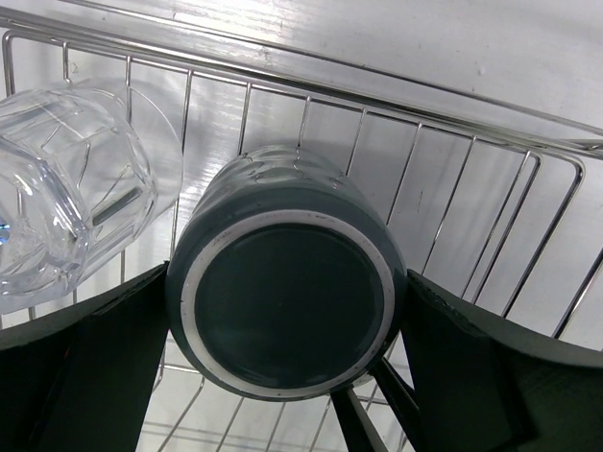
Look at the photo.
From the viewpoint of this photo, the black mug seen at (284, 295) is 116mm away.
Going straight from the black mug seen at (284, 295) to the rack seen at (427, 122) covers 152mm.
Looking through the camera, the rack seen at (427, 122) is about 218mm away.
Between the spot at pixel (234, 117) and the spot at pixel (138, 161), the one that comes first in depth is the spot at pixel (138, 161).
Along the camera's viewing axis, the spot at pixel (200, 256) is 111mm out.
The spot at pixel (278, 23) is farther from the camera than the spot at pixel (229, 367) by 75mm.
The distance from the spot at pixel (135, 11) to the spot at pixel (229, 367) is 186mm.
